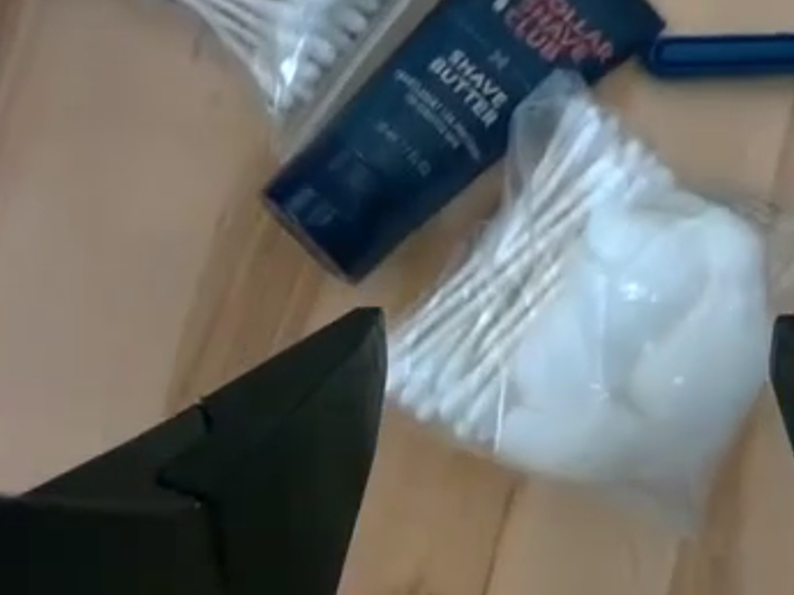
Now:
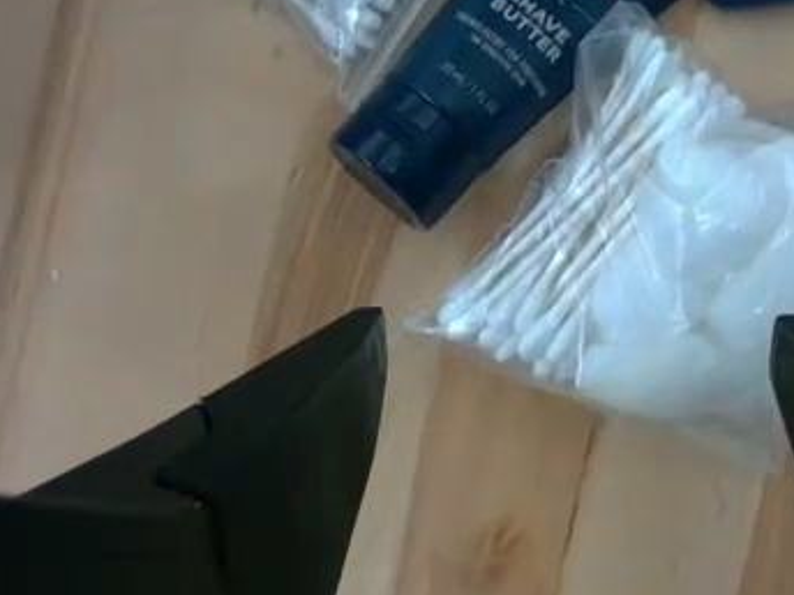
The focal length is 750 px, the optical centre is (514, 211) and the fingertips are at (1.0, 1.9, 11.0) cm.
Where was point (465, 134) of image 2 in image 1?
[395, 193]
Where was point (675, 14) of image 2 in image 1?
[611, 84]
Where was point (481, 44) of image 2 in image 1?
[417, 105]
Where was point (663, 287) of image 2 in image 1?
[585, 353]
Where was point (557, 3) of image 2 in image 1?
[496, 67]
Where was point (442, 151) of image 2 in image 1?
[372, 209]
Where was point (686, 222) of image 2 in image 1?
[609, 291]
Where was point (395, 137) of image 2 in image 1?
[324, 192]
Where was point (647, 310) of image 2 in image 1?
[569, 375]
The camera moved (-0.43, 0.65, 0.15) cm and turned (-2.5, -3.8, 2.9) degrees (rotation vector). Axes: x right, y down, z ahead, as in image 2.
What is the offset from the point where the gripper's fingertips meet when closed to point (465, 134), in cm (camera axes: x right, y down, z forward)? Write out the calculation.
In image 1: (395, 193)
Lens distortion: small
With the camera's turn undone = (395, 193) rotated by (2.5, 3.8, -2.9) degrees = (444, 165)
Shift in y = 165 - 134 = 31 px
Pixels from centre = 165 - 211 = -46 px
Depth = (focal length · move down - pixels from centre · move ahead) / shift = (750 · 0.65 - (-46) · 0.15) / 31 = (487.5 - (-6.9)) / 31 = 494.4 / 31 = 15.9 cm
Right of the camera = (x - centre x) · depth / focal length = (465 - 514) · 15.9 / 750 = -1.0 cm
Down from the camera = (y - centre y) · depth / focal length = (134 - 211) · 15.9 / 750 = -1.6 cm
From the fingertips = (right, down, depth) - fingertips = (-1.0, -1.6, 15.9) - (1.0, 1.9, 11.0) = (-2.0, -3.5, 4.9) cm
Between the fingers? no
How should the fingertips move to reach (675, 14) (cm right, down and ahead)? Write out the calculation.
In image 1: (611, 84)
Lens distortion: small
With the camera's turn undone = (611, 84) rotated by (2.5, 3.8, -2.9) degrees = (656, 42)
Shift in y = 42 - 14 = 28 px
Pixels from centre = 42 - 211 = -169 px
Depth = (focal length · move down - pixels from centre · move ahead) / shift = (750 · 0.65 - (-169) · 0.15) / 28 = (487.5 - (-25.35)) / 28 = 512.85 / 28 = 18.3 cm
Right of the camera = (x - centre x) · depth / focal length = (675 - 514) · 18.3 / 750 = 3.9 cm
Down from the camera = (y - centre y) · depth / focal length = (14 - 211) · 18.3 / 750 = -4.8 cm
From the fingertips = (right, down, depth) - fingertips = (3.9, -4.8, 18.3) - (1.0, 1.9, 11.0) = (2.9, -6.7, 7.3) cm
Between the fingers? no
